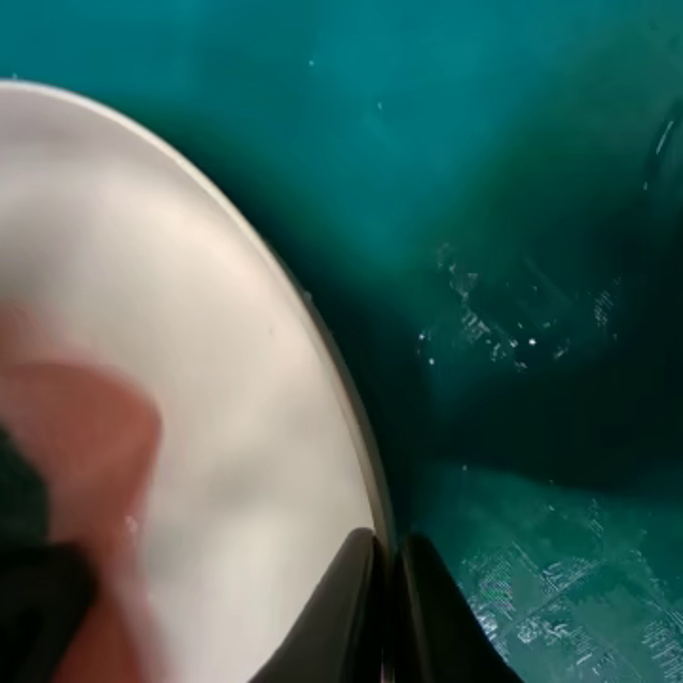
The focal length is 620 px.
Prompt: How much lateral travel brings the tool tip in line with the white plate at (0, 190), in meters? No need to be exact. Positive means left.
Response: +0.09

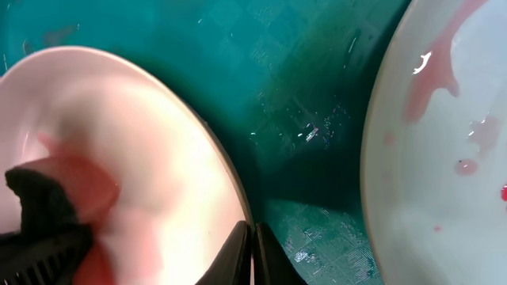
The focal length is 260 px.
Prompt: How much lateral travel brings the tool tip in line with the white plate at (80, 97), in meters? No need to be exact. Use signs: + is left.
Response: +0.09

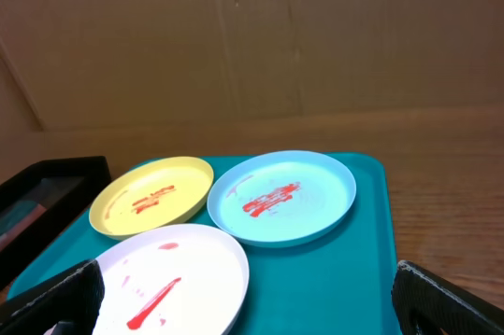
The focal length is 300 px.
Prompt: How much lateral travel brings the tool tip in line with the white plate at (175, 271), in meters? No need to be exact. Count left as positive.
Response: +0.08

